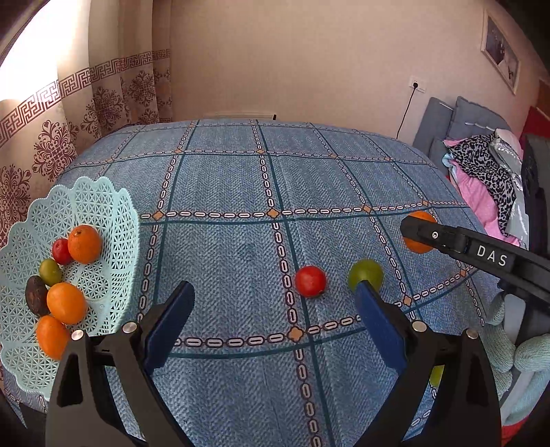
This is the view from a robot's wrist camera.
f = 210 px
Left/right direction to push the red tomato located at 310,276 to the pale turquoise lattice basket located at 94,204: left.
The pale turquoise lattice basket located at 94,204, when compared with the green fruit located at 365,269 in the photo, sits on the left.
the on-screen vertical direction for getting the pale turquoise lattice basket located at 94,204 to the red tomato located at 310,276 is down
